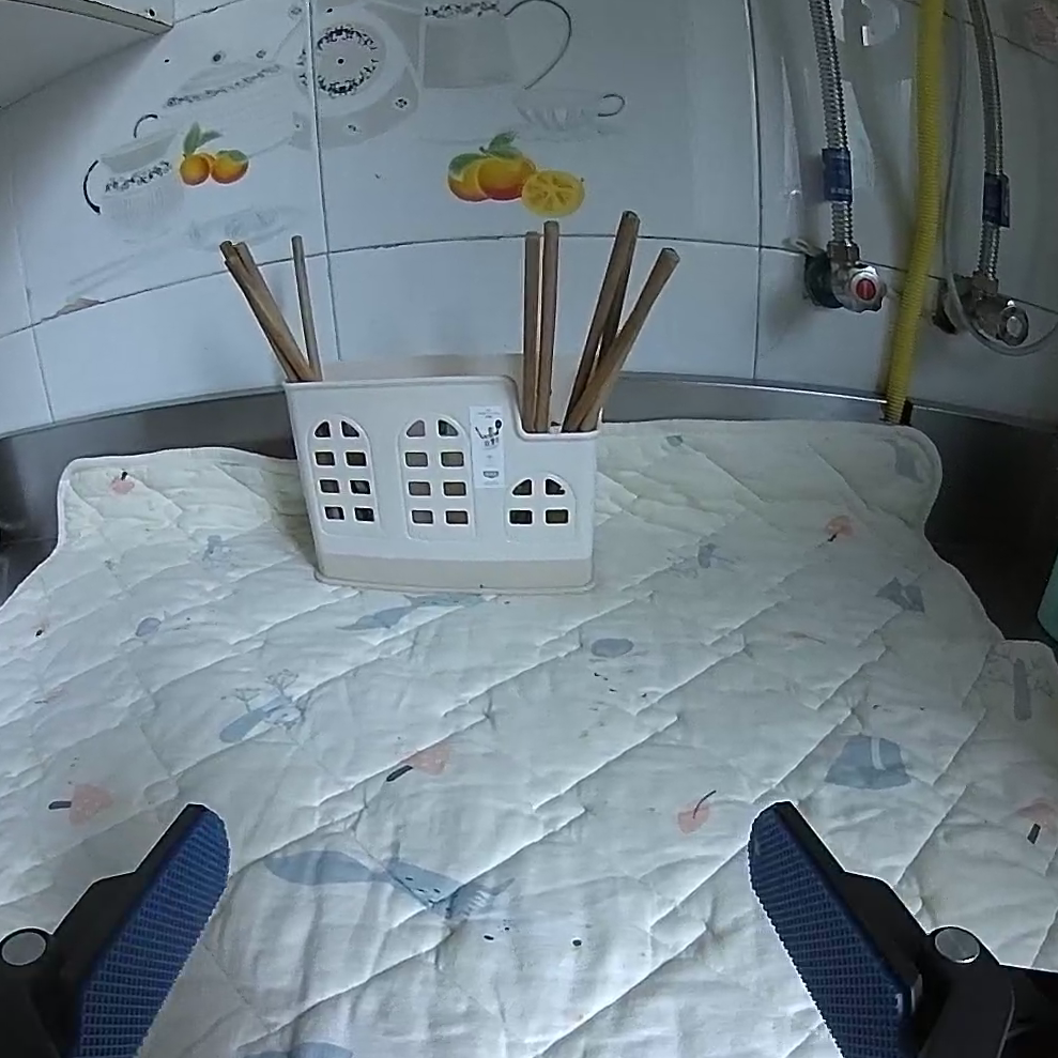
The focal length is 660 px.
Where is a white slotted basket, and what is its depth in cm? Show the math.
Location: (429, 486)
Opposite edges: (302, 473), (595, 473)
Size in the image = 595 - 302 = 293 px
Physical size ~ 18.7 cm
Depth = focal length * physical size / size in the image = 660 * 18.7 / 293 = 42.1 cm
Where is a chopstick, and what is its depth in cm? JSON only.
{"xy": [589, 403], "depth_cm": 35.1}
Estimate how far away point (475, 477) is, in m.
0.389
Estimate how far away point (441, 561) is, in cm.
42.5
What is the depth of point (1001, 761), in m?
0.258
